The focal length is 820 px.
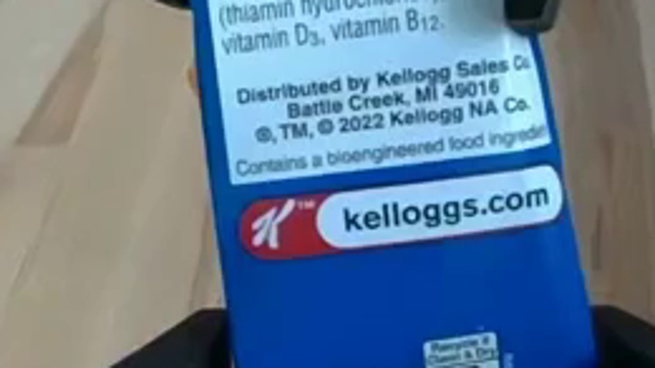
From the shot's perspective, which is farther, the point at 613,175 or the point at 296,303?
the point at 613,175

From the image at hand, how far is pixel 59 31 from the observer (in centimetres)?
46.6

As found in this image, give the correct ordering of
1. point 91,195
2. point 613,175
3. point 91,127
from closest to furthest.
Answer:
point 613,175 < point 91,195 < point 91,127

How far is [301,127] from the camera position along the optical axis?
0.084 m

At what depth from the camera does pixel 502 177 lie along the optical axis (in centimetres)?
8.4

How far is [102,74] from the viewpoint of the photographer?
1.422 ft

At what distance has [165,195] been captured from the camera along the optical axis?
37.1 cm

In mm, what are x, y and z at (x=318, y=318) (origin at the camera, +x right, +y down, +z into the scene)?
(-1, 14, 84)

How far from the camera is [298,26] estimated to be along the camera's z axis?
0.083 m

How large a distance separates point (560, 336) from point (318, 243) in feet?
0.091

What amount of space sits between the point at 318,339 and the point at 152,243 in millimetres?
282

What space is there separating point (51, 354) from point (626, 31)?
28.5cm

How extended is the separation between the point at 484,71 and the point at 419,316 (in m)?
0.026

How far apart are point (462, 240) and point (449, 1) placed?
25 millimetres

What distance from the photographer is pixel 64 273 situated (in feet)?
1.171

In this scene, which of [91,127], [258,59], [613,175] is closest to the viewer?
[258,59]

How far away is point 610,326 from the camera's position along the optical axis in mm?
97

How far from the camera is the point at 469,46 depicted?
84 millimetres

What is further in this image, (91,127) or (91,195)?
(91,127)

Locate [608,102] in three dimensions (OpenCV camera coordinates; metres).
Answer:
(0.119, -0.035, 0.344)

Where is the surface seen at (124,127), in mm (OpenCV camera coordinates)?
(-100, -28, 406)

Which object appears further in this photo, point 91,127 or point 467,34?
point 91,127
